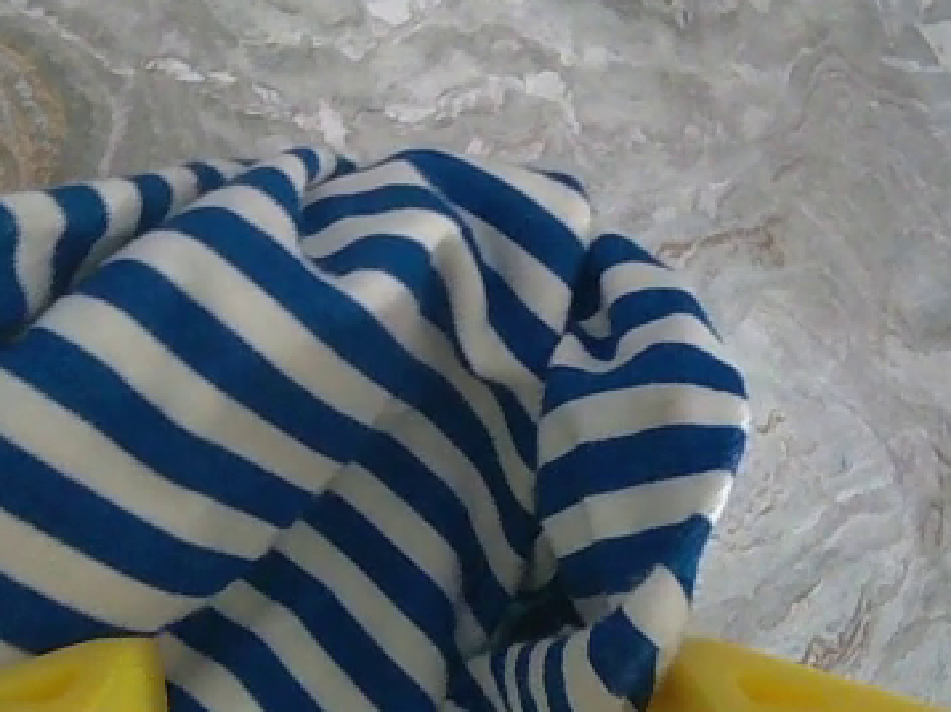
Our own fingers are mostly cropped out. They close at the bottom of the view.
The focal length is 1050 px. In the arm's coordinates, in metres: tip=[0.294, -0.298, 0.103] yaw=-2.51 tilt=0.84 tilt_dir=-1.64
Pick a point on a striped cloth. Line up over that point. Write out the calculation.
Striped cloth: pixel (227, 495)
Spot straight below the gripper: (271, 657)
Offset right in the image ≈ -0.013 m
Offset up in the image ≈ 0.017 m
Image right, in the arm's axes = (cos(yaw), sin(yaw)) = (cos(-2.51), sin(-2.51)) = (-0.807, -0.590)
Image up, in the arm's axes = (-sin(yaw), cos(yaw)) = (0.590, -0.807)
Move = offset right × image right + offset up × image up = -0.013 × (-0.807, -0.590) + 0.017 × (0.590, -0.807) = (0.021, -0.006) m
Goal = tip + move = (0.294, -0.298) + (0.021, -0.006) = (0.315, -0.304) m
Length of the move = √(0.021² + (-0.006)²) = 0.022 m
Already lined up (within 0.02 m)? 0.022 ≥ 0.02, so no
